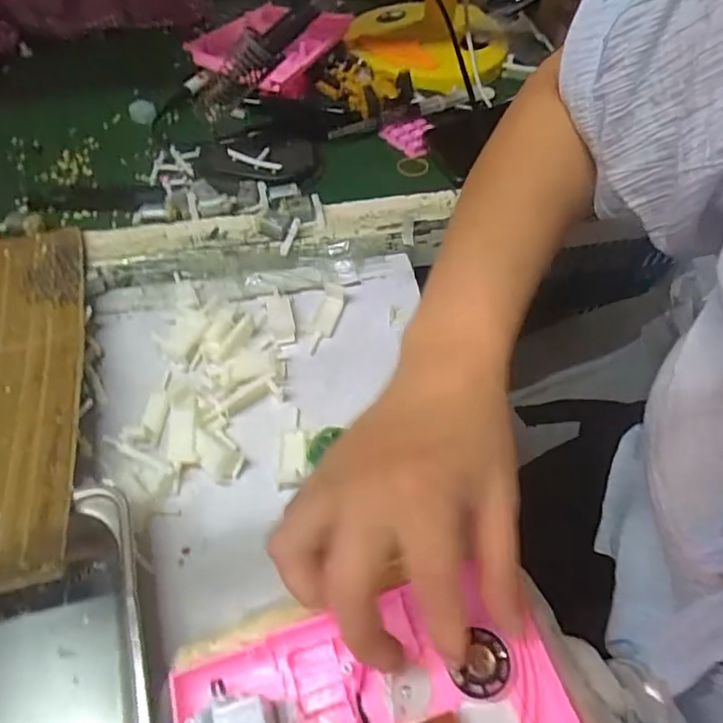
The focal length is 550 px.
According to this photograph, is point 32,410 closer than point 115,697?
No

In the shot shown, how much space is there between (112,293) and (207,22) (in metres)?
0.483

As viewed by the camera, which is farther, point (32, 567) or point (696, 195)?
point (32, 567)

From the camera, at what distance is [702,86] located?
224mm

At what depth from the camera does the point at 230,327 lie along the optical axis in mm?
398

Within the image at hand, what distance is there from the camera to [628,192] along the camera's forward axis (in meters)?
0.290

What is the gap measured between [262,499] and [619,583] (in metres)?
0.213

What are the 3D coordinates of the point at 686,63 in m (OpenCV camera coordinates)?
(0.145, -0.133, 0.246)

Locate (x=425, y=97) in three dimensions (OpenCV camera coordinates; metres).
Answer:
(0.068, -0.277, 0.578)

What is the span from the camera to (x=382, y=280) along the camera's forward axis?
44.4 centimetres

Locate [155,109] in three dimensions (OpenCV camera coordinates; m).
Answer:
(-0.217, -0.266, 0.580)

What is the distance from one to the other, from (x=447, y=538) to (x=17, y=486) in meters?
0.238

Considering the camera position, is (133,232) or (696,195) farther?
(133,232)

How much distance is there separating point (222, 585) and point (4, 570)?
106 millimetres

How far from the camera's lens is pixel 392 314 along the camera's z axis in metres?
0.421

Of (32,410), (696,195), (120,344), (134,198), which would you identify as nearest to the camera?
(696,195)

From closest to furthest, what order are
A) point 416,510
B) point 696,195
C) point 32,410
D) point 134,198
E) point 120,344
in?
point 416,510, point 696,195, point 32,410, point 120,344, point 134,198

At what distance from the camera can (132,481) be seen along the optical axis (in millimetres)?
343

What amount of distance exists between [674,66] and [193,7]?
67.2 cm

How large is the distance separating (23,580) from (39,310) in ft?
0.661

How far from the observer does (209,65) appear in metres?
0.590

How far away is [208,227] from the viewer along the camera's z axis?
1.519 ft

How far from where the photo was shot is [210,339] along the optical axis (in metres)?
0.396
